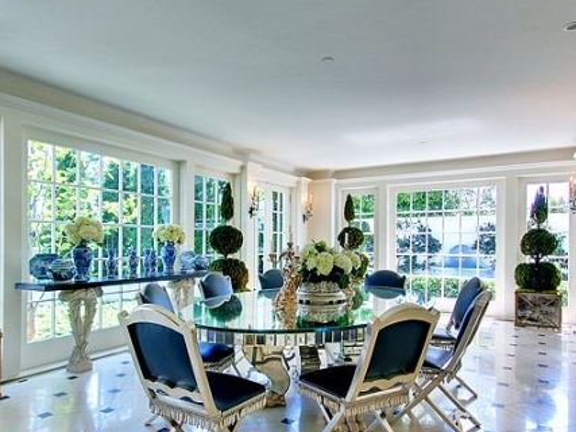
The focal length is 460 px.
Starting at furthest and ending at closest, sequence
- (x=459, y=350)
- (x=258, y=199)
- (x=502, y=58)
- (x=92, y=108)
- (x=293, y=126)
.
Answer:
(x=258, y=199)
(x=293, y=126)
(x=92, y=108)
(x=502, y=58)
(x=459, y=350)

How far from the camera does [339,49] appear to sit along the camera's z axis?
3.37 m

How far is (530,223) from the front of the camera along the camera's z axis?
23.9 feet

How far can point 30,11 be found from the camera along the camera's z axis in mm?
2719

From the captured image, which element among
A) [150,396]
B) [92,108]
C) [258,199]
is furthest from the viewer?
[258,199]

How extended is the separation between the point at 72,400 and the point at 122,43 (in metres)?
2.67

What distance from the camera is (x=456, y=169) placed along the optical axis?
310 inches

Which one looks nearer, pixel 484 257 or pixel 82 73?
pixel 82 73

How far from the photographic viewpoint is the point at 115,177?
4941mm

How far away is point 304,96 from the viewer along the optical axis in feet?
14.5

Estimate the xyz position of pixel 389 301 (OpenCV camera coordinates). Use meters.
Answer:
(0.80, 0.70, 3.77)

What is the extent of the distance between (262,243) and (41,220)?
4.15 meters

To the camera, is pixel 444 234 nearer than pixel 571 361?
No

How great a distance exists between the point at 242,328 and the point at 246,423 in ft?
3.02

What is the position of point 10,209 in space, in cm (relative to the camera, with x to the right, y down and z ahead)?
(-242, -5, 377)

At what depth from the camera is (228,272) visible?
6.05 m

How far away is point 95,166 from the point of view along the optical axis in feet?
15.5

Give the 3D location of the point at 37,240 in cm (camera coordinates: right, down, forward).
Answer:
(-237, 23, 409)

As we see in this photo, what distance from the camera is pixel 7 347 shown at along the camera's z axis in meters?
3.69

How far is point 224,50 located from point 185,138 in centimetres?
262

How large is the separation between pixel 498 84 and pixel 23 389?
473cm

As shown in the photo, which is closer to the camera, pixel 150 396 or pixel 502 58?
pixel 150 396

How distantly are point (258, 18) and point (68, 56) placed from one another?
1572 mm
